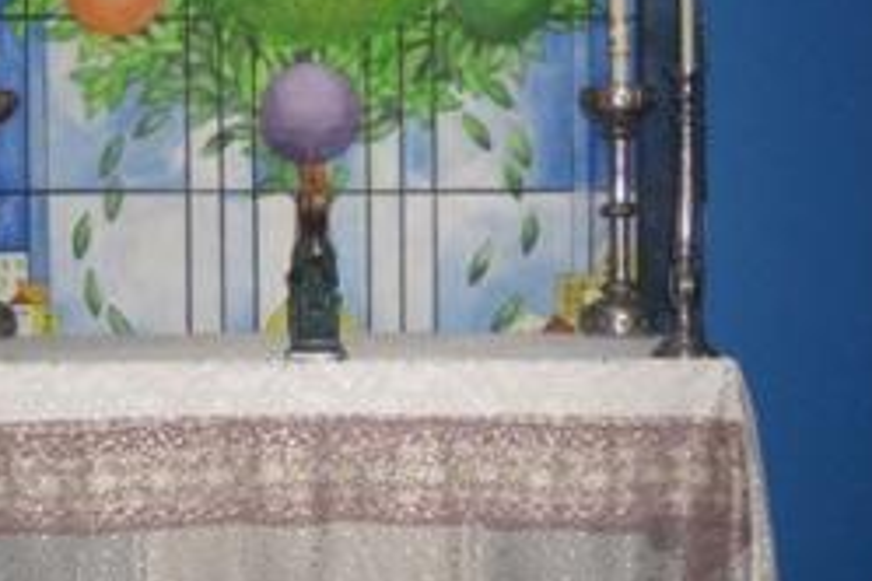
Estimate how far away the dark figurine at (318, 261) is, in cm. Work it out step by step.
Edge pixels: (308, 164), (317, 355)
Actual span ≈ 37.9 cm
Apparent span = √((317 − 308)² + (355 − 164)²) = 191 px
Focal length ≈ 1600 px
Depth = focal length × actual span / apparent span = 1600 × 37.9 / 191 = 317.5 cm
